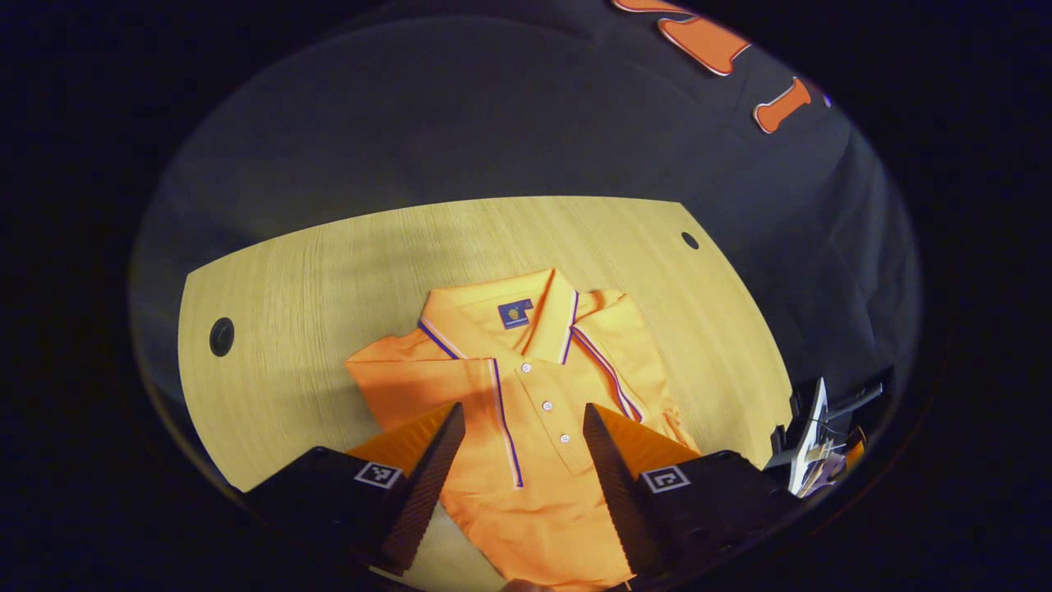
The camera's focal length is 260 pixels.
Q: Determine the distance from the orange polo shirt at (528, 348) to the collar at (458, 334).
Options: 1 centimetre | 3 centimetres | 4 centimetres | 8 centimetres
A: 8 centimetres
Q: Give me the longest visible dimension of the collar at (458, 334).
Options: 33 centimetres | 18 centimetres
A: 18 centimetres
